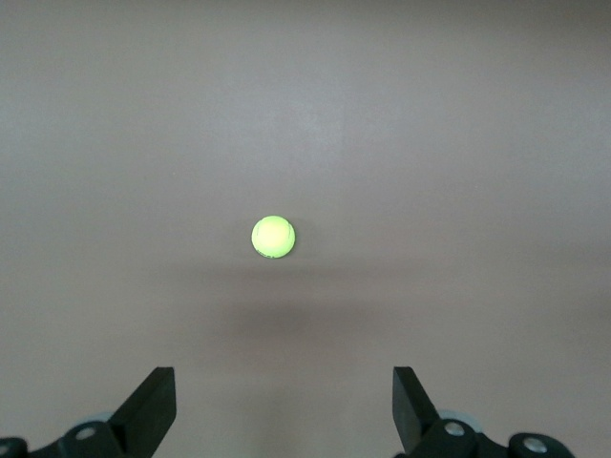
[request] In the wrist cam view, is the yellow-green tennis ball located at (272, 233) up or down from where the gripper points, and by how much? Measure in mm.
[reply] Up: 27mm.
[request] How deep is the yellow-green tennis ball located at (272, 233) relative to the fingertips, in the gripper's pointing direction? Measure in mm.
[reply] Roughly 399mm.
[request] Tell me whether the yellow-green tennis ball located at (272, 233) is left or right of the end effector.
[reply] Left.
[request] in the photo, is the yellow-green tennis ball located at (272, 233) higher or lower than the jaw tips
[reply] Higher.
